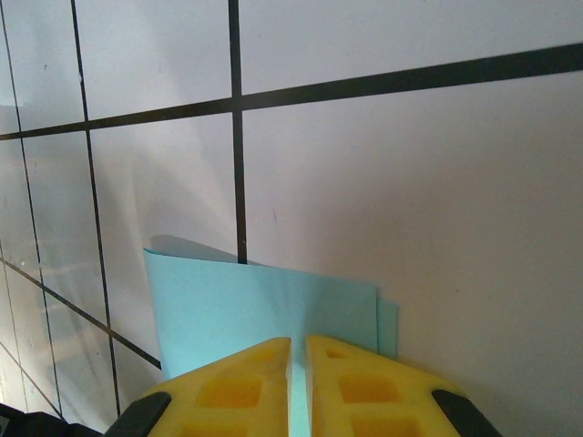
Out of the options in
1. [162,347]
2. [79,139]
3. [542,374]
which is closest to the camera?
[542,374]

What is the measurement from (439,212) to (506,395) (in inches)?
1.41

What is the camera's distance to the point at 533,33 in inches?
2.18

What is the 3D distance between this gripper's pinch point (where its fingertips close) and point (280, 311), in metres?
0.013

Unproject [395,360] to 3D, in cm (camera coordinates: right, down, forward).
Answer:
(2.3, 3.1, 7.9)

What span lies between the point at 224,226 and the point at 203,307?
32 millimetres

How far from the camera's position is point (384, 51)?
7.0 centimetres

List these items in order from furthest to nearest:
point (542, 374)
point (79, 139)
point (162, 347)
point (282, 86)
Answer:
1. point (79, 139)
2. point (162, 347)
3. point (282, 86)
4. point (542, 374)

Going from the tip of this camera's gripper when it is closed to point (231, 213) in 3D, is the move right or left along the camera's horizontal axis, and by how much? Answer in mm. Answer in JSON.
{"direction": "left", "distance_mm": 20}

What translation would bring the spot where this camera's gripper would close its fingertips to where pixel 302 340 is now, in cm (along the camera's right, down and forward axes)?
(0.1, -0.3, 0.3)

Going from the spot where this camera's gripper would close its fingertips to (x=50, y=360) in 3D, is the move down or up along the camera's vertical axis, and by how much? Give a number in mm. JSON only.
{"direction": "down", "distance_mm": 66}

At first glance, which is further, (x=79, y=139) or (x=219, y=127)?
(x=79, y=139)

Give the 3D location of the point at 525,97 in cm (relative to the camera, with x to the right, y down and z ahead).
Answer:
(3.8, -2.0, 5.7)

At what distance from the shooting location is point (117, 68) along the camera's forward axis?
0.447ft

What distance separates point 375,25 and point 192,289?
0.319ft

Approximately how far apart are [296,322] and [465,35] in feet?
0.244

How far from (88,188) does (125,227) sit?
3.6 cm

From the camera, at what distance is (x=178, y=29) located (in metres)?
0.110

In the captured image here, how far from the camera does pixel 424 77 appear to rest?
0.066 m

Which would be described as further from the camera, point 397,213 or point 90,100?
point 90,100

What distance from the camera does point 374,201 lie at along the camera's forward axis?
0.252ft

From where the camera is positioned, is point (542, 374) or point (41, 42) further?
point (41, 42)

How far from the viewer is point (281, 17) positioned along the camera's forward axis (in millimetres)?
85

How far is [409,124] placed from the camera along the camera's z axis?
70mm

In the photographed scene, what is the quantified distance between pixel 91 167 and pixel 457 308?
162 mm

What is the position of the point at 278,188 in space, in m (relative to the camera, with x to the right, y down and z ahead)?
(-0.003, -0.009, 0.094)

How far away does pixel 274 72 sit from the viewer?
0.088 metres
